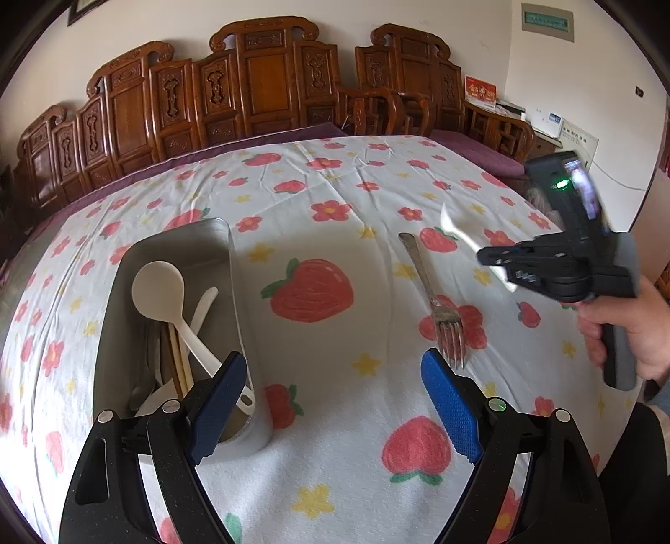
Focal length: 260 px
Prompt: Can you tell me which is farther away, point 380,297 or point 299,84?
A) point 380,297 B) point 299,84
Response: B

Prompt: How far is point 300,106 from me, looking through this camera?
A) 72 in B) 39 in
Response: B

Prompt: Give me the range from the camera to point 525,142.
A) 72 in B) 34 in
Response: B

